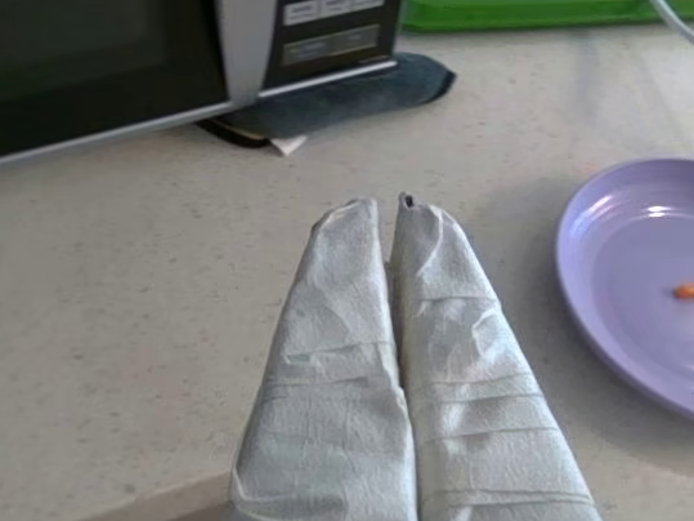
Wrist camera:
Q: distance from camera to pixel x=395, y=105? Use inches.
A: It's about 22.5 inches away.
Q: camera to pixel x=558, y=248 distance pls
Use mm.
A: Close to 492 millimetres.
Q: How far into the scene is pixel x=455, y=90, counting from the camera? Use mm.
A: About 605 millimetres.
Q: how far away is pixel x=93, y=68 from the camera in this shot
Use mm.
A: I'd estimate 451 millimetres.
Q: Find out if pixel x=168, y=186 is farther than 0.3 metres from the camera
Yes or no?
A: Yes.
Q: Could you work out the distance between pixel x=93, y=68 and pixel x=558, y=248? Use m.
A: Around 0.283 metres.
